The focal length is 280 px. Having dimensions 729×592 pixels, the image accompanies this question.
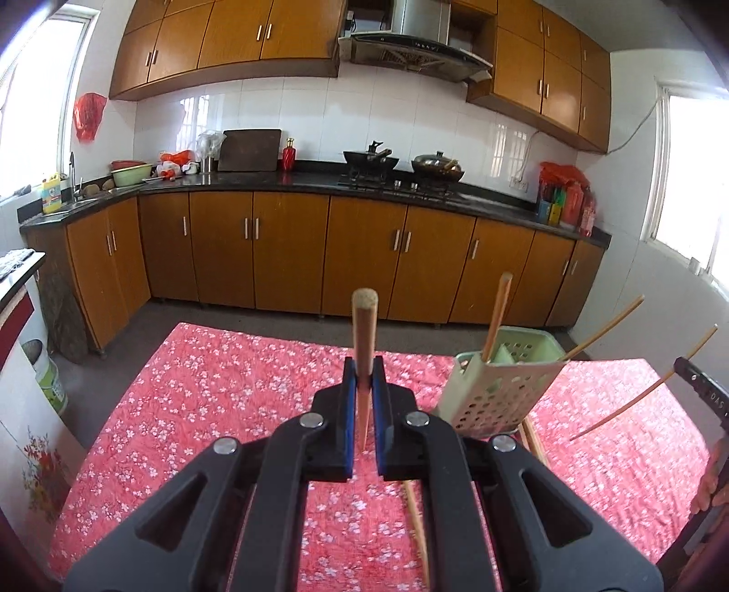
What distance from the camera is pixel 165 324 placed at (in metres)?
1.324

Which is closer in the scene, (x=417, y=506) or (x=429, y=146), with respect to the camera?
(x=417, y=506)

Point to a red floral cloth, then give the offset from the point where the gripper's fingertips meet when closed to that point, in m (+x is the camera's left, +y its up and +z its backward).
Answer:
(218, 392), offset (0.199, -0.095, -0.201)

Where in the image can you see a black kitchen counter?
(318, 180)

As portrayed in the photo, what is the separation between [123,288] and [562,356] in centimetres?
181.7

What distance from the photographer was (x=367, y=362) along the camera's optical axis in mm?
105

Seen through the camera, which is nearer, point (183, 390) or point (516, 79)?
point (183, 390)

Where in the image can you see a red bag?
(88,114)

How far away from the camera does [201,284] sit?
1446 mm

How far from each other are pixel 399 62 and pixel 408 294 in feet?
4.760

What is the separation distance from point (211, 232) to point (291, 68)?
1.089 metres

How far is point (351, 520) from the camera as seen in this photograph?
8.49 inches

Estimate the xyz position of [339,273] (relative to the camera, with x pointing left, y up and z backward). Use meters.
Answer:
(0.129, 0.126, -1.468)

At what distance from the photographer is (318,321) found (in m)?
1.614

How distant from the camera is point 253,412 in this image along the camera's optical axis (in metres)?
0.319

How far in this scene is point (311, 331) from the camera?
152.0cm

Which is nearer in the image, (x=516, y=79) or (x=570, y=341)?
(x=516, y=79)

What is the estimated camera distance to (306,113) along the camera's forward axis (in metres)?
1.523

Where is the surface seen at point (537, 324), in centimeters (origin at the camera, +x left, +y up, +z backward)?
(-125.1, -19.5, -173.5)

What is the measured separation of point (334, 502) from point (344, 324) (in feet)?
4.584
